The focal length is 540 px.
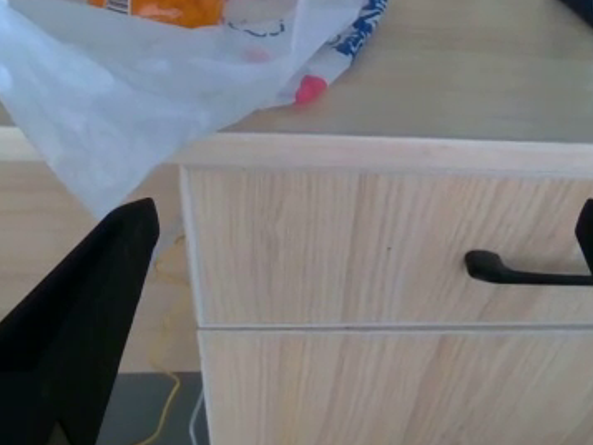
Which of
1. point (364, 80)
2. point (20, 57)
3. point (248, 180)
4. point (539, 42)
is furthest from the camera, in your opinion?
point (539, 42)

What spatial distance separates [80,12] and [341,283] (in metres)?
0.198

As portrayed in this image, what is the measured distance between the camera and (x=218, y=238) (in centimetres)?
30.3

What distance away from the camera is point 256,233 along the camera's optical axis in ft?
0.989

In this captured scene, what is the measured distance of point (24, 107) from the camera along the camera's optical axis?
19.4 centimetres

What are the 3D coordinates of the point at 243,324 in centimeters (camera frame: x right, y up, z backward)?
(-3.4, -6.6, -35.5)

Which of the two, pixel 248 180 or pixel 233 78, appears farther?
pixel 248 180

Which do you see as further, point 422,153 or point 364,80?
point 364,80

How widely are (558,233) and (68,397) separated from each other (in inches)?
11.57

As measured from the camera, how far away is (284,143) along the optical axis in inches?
10.26

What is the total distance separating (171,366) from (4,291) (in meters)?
0.360

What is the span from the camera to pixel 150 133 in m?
0.203

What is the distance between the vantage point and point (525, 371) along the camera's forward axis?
40.7 cm

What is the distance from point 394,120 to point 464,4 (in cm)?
19.7

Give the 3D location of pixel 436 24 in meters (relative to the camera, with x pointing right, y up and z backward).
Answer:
(0.097, 0.138, -0.378)

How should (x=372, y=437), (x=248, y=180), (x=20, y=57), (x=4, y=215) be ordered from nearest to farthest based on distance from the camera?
(x=20, y=57) → (x=248, y=180) → (x=372, y=437) → (x=4, y=215)

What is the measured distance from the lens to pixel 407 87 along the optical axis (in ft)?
0.996

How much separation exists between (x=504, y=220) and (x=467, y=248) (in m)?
0.027

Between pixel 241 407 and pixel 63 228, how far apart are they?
0.621 m

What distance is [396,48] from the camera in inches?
13.47

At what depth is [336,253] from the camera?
0.314 m

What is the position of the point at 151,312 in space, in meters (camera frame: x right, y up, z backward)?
(-0.274, -0.173, -1.062)
